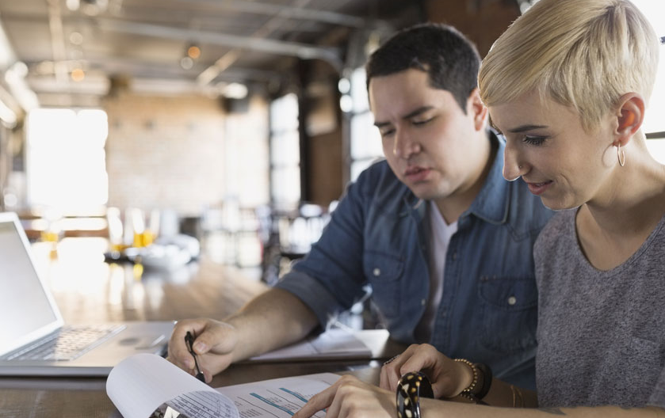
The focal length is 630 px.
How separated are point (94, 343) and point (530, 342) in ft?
2.91

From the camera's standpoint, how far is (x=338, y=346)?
4.20 feet

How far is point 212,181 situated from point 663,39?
370 inches

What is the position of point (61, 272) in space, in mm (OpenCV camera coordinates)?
(-1042, 245, 2436)

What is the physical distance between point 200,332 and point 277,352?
0.19 meters

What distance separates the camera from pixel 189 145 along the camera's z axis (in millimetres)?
11765

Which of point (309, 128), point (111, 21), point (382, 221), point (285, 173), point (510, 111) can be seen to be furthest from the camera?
point (285, 173)

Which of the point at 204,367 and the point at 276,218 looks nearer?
the point at 204,367

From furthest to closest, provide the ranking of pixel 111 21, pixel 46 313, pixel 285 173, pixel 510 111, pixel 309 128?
pixel 285 173
pixel 309 128
pixel 111 21
pixel 46 313
pixel 510 111

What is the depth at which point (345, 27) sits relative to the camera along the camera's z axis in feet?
24.8

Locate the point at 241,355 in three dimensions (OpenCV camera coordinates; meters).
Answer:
(-0.17, 0.27, 1.17)

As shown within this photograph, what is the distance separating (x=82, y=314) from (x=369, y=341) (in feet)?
2.43

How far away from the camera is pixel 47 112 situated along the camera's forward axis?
12665mm

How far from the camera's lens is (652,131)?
364 cm

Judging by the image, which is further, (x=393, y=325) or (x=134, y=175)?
(x=134, y=175)

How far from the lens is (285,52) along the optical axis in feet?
29.0

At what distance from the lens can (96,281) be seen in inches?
86.8

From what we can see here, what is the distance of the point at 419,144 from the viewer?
4.70 feet

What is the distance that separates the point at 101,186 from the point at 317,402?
1234 cm

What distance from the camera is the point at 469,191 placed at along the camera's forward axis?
1528mm

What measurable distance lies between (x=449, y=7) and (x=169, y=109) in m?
7.23

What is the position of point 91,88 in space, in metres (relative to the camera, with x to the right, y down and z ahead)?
(-4.39, -2.20, 11.55)

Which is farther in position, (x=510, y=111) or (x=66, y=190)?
(x=66, y=190)
